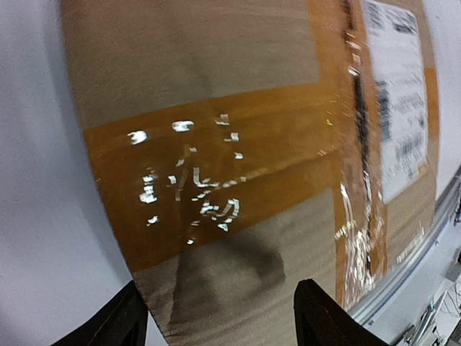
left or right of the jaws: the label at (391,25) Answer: Right
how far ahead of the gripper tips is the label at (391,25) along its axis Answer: 0.083 meters
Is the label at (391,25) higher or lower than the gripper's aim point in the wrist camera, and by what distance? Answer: 0.123 meters up
